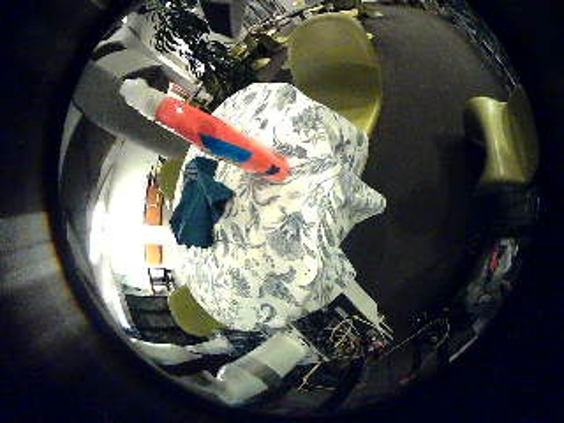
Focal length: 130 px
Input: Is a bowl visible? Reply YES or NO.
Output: NO
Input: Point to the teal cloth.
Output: (200, 201)
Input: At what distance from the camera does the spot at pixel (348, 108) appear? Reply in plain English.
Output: Approximately 581 mm.
